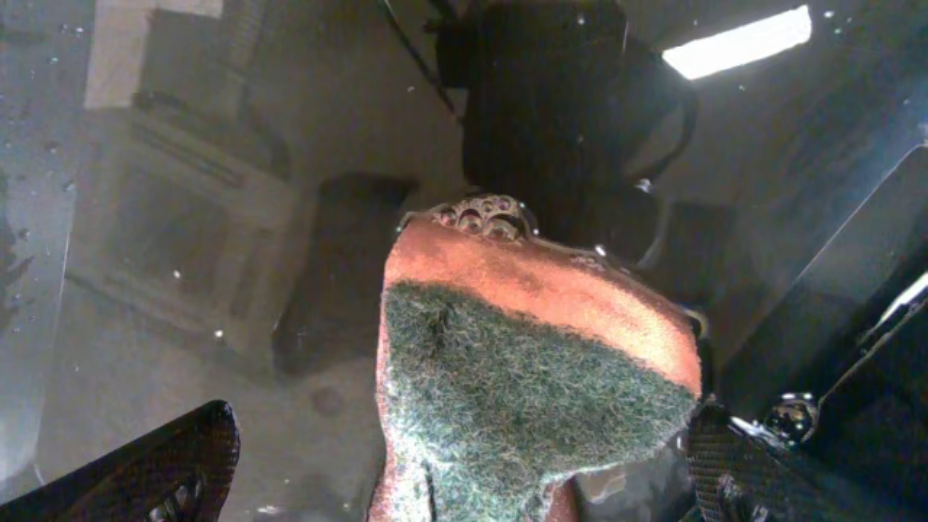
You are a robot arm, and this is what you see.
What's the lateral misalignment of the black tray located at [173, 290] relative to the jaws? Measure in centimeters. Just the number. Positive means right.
-6.4
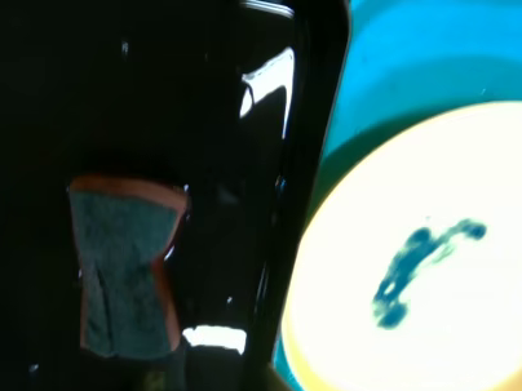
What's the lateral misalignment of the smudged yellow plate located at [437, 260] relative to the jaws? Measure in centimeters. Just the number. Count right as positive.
12.5
